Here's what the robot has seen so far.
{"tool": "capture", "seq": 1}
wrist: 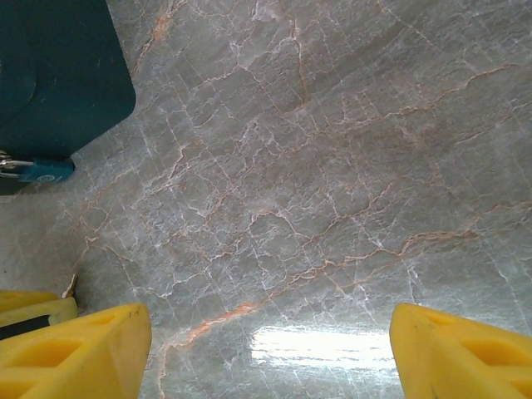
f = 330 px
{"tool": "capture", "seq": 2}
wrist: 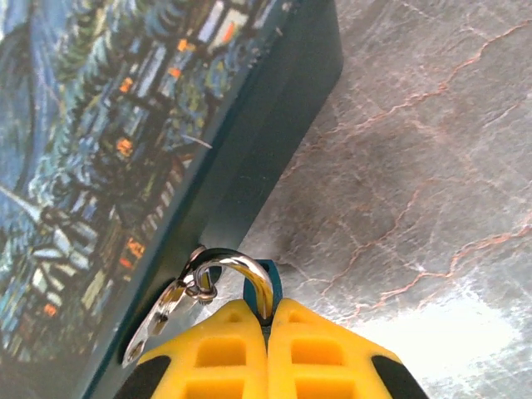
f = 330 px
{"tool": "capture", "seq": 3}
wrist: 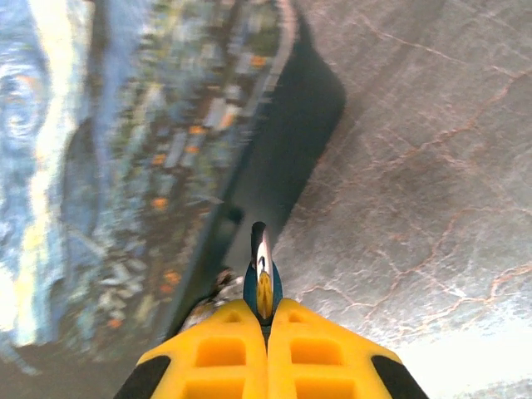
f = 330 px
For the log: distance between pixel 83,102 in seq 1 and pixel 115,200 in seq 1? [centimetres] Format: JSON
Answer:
{"estimate_cm": 6.7}
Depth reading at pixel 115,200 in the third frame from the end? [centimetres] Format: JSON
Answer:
{"estimate_cm": 21.4}
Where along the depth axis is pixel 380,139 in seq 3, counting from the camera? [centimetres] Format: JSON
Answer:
{"estimate_cm": 12.5}
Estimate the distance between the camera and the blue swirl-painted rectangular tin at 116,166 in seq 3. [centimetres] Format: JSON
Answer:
{"estimate_cm": 7.6}
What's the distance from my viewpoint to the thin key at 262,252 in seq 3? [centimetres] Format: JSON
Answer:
{"estimate_cm": 8.0}
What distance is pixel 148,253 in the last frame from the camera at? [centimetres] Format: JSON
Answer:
{"estimate_cm": 7.7}
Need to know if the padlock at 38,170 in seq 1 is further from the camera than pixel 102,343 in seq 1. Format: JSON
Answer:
{"estimate": true}
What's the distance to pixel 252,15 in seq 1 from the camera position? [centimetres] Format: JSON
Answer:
{"estimate_cm": 16.2}
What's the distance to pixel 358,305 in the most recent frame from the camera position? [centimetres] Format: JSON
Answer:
{"estimate_cm": 13.5}
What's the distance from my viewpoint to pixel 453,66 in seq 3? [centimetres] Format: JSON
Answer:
{"estimate_cm": 11.4}
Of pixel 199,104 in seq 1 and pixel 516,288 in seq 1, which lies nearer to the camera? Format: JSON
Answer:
{"estimate": "pixel 516,288 in seq 1"}
